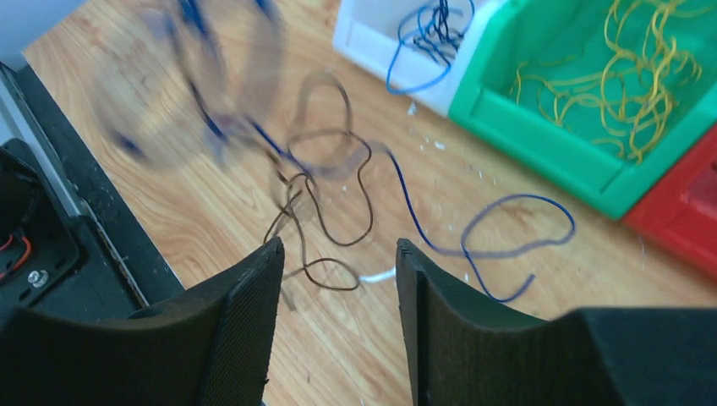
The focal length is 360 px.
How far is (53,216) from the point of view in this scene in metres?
0.324

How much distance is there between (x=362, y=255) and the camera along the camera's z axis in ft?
0.835

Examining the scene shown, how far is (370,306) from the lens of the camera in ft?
0.784

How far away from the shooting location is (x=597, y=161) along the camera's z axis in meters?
0.199

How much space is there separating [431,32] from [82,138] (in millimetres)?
366

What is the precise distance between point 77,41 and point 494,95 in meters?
0.509

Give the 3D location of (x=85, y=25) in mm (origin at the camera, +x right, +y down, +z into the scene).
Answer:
(-347, -225, 463)

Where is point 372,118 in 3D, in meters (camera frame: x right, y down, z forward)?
(0.014, -0.068, 0.300)

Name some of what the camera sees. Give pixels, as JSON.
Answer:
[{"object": "dark blue cable", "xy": [507, 228]}]

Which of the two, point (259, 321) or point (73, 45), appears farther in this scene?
point (73, 45)

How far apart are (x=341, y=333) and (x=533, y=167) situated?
6.32 inches

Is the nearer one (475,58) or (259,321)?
(259,321)

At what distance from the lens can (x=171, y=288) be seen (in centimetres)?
29.9

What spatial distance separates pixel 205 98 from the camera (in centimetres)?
35.6

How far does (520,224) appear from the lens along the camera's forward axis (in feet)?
0.782

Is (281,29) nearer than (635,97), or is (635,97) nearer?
(635,97)

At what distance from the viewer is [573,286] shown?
21.6 cm
